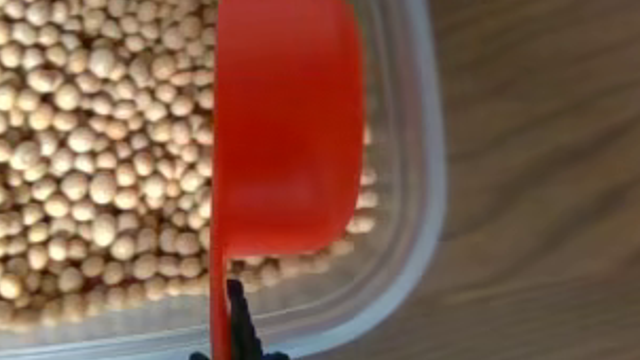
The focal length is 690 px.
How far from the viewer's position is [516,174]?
0.832ft

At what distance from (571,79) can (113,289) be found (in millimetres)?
174

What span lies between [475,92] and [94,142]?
0.443 feet

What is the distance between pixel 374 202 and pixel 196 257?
51mm

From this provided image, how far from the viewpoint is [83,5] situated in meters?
0.175

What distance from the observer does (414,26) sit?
16.6cm

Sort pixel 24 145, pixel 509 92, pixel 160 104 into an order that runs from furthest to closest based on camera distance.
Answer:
1. pixel 509 92
2. pixel 160 104
3. pixel 24 145

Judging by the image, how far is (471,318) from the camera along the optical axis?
0.252 m

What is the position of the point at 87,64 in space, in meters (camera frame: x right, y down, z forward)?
(-0.062, -0.031, 0.177)

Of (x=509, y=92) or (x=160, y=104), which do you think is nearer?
(x=160, y=104)

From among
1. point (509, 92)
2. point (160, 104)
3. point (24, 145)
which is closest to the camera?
point (24, 145)

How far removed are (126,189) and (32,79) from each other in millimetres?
38

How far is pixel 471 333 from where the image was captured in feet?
0.829

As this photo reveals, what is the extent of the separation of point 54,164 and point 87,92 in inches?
0.85

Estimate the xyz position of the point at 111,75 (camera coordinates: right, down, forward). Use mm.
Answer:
(-56, -28, 179)

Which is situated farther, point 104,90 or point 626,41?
point 626,41

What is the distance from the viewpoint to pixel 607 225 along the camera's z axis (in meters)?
0.262

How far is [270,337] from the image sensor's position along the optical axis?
164 mm

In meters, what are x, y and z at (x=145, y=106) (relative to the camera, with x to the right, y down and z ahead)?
(-0.048, -0.020, 0.185)

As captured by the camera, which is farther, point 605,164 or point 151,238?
point 605,164

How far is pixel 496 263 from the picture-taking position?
0.253m

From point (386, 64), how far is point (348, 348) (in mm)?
111

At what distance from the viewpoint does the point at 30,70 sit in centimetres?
16.8
